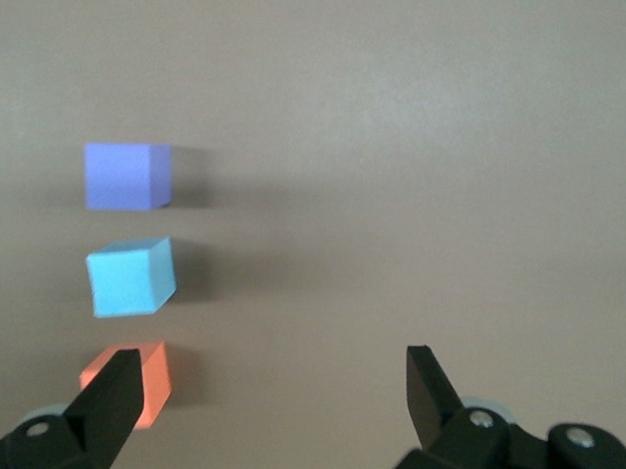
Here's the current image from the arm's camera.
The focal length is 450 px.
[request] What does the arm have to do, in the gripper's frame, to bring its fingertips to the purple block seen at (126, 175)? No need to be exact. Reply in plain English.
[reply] The move that takes the tool tip to the purple block seen at (126, 175), in its own frame, is 15 cm left, 5 cm up and 25 cm forward.
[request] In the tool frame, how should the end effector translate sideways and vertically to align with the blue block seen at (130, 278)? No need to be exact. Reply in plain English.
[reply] To line the gripper up with the blue block seen at (130, 278) in its own frame, it should move 15 cm left and 5 cm down.
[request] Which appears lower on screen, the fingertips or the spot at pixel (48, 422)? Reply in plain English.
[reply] In the photo, the spot at pixel (48, 422) appears lower than the fingertips.
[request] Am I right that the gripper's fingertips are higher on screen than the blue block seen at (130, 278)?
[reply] No.
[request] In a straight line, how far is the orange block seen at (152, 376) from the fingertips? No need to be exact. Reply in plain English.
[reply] Straight-line range from the fingertips to the orange block seen at (152, 376): 35 cm.
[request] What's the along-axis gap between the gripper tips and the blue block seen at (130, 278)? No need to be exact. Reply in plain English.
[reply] The gripper's remaining advance to be level with the blue block seen at (130, 278) is 25 cm.
